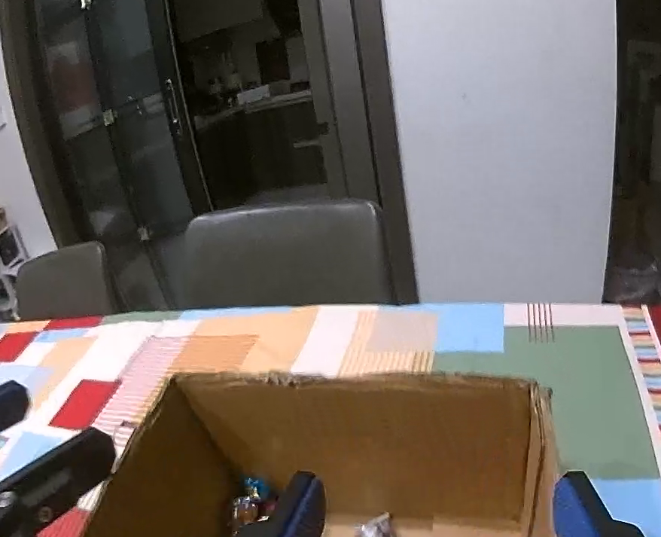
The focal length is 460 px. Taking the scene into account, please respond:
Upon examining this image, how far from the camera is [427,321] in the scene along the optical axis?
540 mm

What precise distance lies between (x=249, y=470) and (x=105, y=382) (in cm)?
37.4

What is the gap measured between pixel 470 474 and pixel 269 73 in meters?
3.868

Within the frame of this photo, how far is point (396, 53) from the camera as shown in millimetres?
1134

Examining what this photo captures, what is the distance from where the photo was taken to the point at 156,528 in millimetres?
245

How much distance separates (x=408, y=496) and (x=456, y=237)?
112.4 centimetres

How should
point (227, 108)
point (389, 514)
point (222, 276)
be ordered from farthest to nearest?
point (227, 108)
point (222, 276)
point (389, 514)

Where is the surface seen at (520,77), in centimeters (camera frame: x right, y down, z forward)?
(45.2, -51.1, 105.8)

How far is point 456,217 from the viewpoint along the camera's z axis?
4.274 feet

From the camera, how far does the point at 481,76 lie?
1090 millimetres

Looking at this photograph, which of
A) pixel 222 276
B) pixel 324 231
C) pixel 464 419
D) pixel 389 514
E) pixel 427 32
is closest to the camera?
pixel 464 419

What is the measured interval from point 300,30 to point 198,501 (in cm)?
368.1

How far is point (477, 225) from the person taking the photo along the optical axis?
1.296m

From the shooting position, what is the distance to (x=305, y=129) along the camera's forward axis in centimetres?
337.0

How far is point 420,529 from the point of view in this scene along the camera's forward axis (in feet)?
0.965

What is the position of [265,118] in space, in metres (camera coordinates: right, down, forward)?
(-0.531, -1.142, 3.410)

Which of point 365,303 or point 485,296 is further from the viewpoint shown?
point 485,296

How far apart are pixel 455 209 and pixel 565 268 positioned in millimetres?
381

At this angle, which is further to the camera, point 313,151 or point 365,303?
point 313,151

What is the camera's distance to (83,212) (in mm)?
1879

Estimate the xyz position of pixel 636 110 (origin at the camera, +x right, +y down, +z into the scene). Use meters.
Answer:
(2.029, -1.227, 2.624)

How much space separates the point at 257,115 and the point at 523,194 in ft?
8.683

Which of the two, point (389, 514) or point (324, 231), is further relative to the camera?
point (324, 231)
